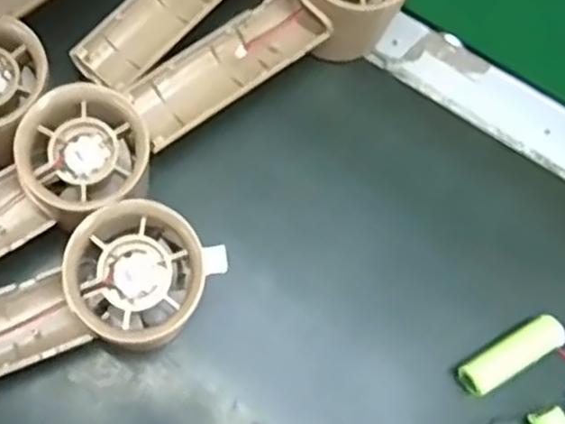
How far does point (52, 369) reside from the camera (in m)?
0.317

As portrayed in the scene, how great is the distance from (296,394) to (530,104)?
19.6 cm

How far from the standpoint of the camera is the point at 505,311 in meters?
0.380

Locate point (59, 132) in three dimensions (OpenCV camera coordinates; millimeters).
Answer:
(-98, -35, 298)

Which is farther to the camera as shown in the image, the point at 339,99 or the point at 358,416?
the point at 339,99

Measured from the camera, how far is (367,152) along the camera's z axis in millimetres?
377

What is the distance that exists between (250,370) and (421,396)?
7.9cm

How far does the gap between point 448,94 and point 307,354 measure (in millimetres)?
156

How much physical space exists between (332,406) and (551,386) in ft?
0.331

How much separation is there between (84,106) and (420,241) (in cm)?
18.2

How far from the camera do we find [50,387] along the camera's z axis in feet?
1.036

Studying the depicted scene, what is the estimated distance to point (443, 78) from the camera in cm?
39.0

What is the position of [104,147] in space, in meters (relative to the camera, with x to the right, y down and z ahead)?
(-0.079, -0.028, 0.302)

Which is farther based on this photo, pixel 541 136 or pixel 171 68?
pixel 541 136

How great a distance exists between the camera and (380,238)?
0.367 m

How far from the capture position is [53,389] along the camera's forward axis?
0.316 m

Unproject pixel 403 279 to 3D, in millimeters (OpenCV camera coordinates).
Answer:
(57, 32, 364)

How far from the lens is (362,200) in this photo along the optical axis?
370mm

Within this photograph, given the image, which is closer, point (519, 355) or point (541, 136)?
point (519, 355)

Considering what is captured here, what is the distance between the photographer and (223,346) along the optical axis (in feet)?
1.088

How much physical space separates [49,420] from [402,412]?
160 mm
